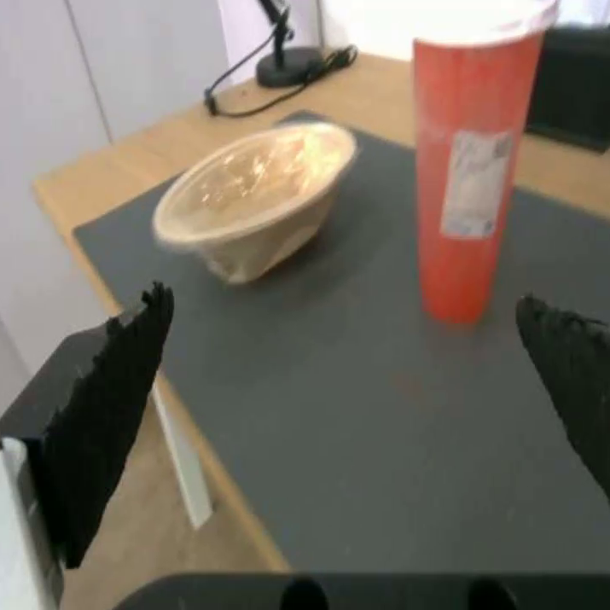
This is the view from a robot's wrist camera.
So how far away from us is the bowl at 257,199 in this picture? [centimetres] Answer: ~46.7cm.
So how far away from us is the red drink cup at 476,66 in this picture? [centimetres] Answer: ~23.6cm.
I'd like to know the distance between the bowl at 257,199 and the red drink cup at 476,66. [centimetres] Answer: ~27.9cm.
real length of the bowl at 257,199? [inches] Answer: ~7.9in.
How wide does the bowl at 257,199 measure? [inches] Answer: ~5.2in.
